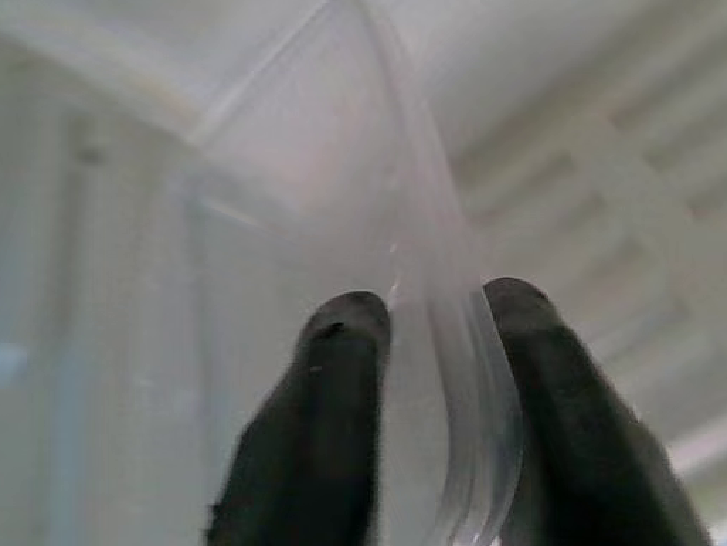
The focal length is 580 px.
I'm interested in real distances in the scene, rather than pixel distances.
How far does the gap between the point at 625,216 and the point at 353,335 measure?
259mm

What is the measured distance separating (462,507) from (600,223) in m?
0.257

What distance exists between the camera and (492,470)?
70 mm

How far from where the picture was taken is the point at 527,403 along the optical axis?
0.067 meters

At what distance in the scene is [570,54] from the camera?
12.45 inches

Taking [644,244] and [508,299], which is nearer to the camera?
[508,299]

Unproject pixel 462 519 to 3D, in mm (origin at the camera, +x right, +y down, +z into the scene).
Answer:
(13, 32, 76)

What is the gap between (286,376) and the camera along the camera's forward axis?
0.073 meters

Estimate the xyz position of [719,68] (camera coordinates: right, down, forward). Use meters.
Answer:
(0.185, -0.106, 0.291)

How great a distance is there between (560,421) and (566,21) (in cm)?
29.4

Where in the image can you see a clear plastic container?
(347, 148)

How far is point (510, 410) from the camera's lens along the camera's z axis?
6.9 cm

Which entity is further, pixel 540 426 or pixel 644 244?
pixel 644 244

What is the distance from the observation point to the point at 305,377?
6.9cm

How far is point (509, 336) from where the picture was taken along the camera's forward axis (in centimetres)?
7.6

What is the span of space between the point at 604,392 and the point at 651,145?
0.276m

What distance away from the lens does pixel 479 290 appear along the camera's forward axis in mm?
87

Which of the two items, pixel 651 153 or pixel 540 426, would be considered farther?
pixel 651 153
